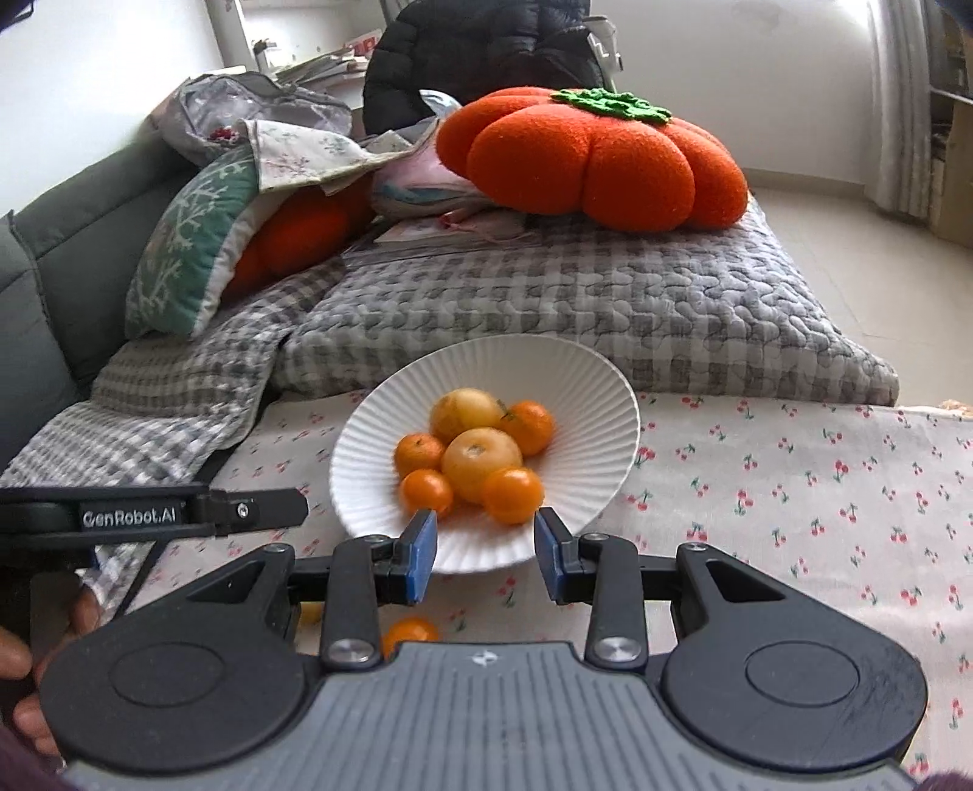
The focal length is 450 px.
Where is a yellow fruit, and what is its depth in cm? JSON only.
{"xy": [461, 410], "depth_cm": 30.3}
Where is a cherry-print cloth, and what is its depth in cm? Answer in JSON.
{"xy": [852, 504], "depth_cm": 22.5}
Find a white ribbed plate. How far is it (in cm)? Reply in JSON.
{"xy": [585, 465], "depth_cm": 27.4}
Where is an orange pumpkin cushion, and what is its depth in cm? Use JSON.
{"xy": [613, 157], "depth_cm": 35.4}
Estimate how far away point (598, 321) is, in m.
0.35
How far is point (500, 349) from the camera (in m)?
0.37
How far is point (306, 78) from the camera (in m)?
1.03
